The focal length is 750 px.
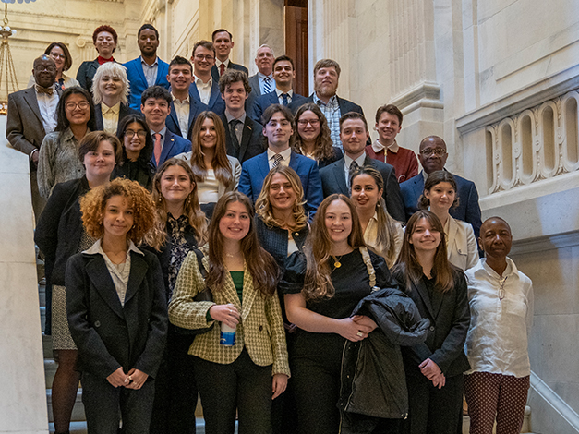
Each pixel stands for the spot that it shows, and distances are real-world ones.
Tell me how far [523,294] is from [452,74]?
3.29 metres

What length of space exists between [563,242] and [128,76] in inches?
155

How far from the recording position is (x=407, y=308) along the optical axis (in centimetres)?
357

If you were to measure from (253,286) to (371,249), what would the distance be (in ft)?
2.30

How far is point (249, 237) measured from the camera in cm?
373

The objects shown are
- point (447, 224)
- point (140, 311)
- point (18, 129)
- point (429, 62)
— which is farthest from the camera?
point (429, 62)

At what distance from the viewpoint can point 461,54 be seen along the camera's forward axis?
7154 mm

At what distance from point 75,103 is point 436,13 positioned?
3.91m

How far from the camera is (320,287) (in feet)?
11.9

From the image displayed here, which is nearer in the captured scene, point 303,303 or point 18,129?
point 303,303

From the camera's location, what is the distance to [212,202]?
459 cm

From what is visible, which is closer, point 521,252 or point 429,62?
point 521,252

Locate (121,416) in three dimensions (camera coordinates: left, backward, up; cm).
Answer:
(83, -370, -99)

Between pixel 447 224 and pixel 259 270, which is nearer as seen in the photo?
pixel 259 270

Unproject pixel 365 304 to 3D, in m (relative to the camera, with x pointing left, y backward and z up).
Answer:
(-0.36, -3.57, -0.41)

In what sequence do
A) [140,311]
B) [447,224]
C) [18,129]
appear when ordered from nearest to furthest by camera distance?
[140,311]
[447,224]
[18,129]

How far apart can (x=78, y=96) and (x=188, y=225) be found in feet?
4.68

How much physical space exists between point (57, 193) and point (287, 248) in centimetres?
126

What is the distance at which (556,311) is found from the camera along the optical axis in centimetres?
528

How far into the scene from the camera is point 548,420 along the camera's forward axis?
5094 mm

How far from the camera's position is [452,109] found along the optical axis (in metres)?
7.09

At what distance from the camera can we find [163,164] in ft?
13.7

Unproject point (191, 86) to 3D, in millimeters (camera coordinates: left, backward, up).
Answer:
(839, -6434, 1119)
